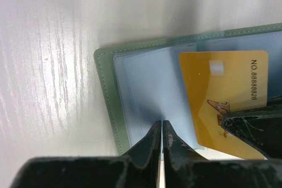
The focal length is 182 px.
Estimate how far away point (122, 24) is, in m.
0.13
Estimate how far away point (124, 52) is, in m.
0.13
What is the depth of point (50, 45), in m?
0.12
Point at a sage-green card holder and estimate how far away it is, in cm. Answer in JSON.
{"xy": [104, 92], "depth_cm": 13.5}
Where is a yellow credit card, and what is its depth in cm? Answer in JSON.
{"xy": [222, 96], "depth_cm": 11.9}
